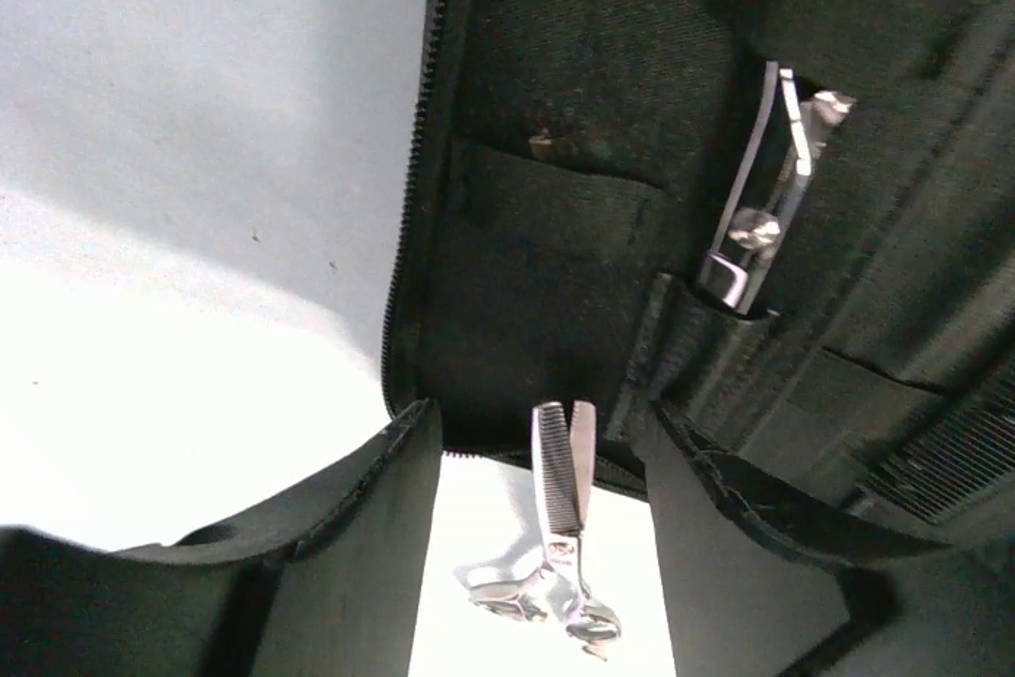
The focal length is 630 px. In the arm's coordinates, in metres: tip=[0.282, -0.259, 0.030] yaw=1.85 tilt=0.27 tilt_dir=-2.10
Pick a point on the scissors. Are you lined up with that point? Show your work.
Scissors: pixel (563, 443)
Where the gripper would land: (547, 391)
Gap right in the image ~ 0.005 m
Gap up in the image ~ -0.011 m
Image right, in the arm's axes = (cos(yaw), sin(yaw)) = (cos(1.85), sin(1.85)) = (-0.276, 0.961)
Image up, in the arm's axes = (-sin(yaw), cos(yaw)) = (-0.961, -0.276)
Move = gap right * image right + gap up * image up = 0.005 * (-0.276, 0.961) + (-0.011) * (-0.961, -0.276) = (0.009, 0.008) m
New position = tip + move = (0.282, -0.259) + (0.009, 0.008) = (0.291, -0.251) m
Distance to move = sqrt(0.009**2 + 0.008**2) = 0.012 m
Lined up (within 0.02 m)? 0.012 < 0.02, so yes
